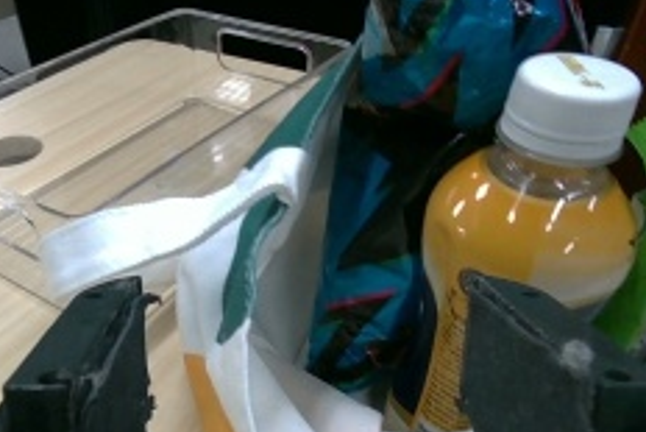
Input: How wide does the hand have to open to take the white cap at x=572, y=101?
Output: 30 mm.
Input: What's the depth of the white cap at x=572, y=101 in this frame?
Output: 146 mm.
